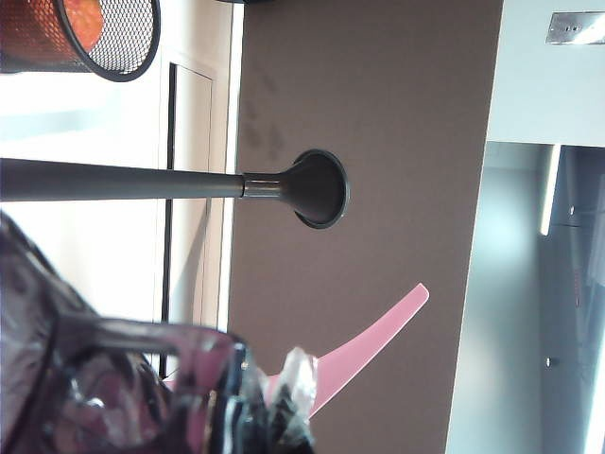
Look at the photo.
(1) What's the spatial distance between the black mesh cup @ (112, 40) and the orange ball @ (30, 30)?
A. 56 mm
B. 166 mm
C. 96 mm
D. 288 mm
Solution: A
